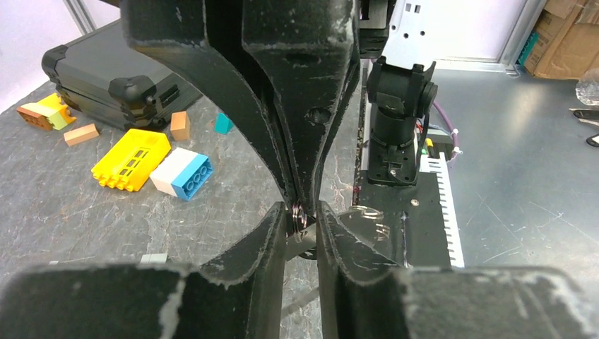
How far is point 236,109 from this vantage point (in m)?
0.099

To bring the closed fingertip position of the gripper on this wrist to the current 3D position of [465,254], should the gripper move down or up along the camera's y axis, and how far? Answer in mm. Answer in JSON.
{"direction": "down", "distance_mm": 82}

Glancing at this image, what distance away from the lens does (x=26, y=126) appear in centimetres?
57.1

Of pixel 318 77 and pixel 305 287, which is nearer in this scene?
pixel 318 77

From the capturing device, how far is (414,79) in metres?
0.373

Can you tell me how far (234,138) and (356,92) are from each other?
0.842 feet

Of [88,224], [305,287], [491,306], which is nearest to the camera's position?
[491,306]

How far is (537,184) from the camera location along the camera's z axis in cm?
43.0

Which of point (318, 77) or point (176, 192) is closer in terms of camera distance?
point (318, 77)

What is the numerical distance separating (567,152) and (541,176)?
0.267 ft

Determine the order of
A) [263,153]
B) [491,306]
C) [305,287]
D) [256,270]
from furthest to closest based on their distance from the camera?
1. [305,287]
2. [263,153]
3. [256,270]
4. [491,306]

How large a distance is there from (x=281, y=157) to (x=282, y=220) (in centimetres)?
2.5

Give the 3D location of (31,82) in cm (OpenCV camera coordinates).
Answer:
(-61.3, -19.7, 67.9)

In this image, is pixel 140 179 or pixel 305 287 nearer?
pixel 305 287

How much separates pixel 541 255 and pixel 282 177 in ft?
1.246

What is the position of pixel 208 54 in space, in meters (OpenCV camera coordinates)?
(-0.021, -0.026, 0.068)

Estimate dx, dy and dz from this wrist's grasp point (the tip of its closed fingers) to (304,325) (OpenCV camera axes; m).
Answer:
(0.002, 0.144, 0.168)

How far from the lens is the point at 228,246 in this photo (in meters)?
0.384

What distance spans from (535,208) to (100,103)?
2.224ft

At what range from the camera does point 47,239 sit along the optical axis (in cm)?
39.9

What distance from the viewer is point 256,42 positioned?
6.0cm

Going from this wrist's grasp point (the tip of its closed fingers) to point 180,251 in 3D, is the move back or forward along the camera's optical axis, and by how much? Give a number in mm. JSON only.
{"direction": "forward", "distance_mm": 232}

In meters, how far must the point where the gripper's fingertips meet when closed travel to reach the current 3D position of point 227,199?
0.306

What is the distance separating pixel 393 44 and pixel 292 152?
0.309 meters

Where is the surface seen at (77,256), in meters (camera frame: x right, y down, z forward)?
(-0.286, 0.108, 0.381)

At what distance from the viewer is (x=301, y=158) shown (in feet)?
0.390

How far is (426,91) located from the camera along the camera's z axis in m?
0.387
